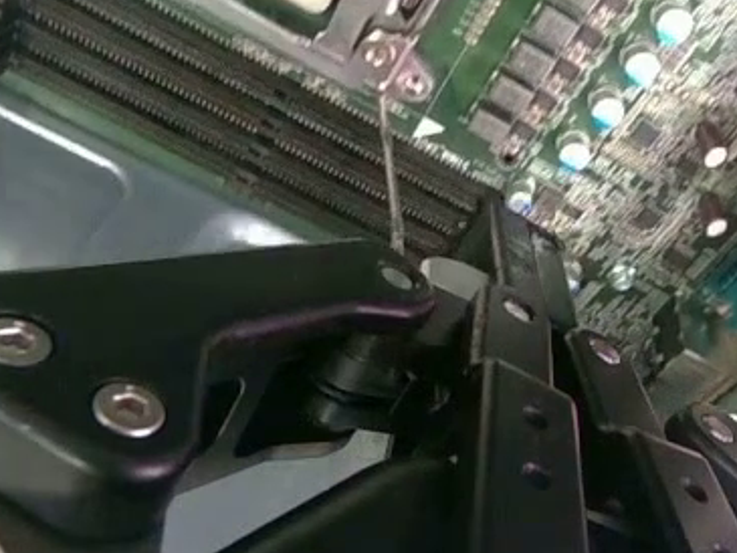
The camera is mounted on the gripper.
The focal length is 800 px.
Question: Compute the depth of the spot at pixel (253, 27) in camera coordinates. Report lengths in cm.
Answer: 21.2 cm

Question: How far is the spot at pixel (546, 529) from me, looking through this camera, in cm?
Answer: 7.3 cm

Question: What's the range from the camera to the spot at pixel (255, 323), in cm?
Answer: 9.0 cm

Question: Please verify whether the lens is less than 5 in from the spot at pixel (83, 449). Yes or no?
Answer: yes

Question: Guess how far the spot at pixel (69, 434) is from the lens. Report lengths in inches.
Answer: 2.7 in

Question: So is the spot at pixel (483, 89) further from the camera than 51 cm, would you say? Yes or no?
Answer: no

